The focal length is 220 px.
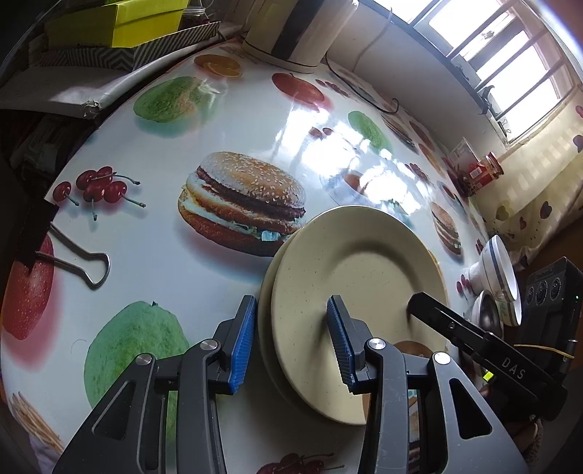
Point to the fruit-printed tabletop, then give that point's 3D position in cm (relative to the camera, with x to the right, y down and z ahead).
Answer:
(164, 263), at (-7.5, 1.1, 11.9)

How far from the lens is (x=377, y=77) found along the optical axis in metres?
0.451

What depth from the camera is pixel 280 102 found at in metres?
0.227

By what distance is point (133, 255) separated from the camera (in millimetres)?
112

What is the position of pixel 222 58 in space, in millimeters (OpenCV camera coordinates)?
(-98, -269, 229)

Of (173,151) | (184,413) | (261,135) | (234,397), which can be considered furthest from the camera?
(261,135)

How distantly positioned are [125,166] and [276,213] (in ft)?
0.407

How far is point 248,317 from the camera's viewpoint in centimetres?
10.0

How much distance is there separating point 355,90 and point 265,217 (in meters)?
0.398

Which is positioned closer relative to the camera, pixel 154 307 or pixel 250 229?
pixel 154 307

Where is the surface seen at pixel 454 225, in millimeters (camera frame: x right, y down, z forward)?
(290, -33, 316)

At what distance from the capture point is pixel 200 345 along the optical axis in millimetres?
75

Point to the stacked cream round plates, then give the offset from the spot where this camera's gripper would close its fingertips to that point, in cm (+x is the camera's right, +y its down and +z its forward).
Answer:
(357, 276), offset (4.5, -1.3, 1.3)

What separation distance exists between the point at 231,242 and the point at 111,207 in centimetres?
8.9

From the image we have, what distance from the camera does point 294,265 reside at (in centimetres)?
12.0

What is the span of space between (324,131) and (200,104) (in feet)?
0.470

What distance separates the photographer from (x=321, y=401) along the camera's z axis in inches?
3.61

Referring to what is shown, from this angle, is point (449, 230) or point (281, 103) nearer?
point (281, 103)

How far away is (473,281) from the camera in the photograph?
26.9 cm
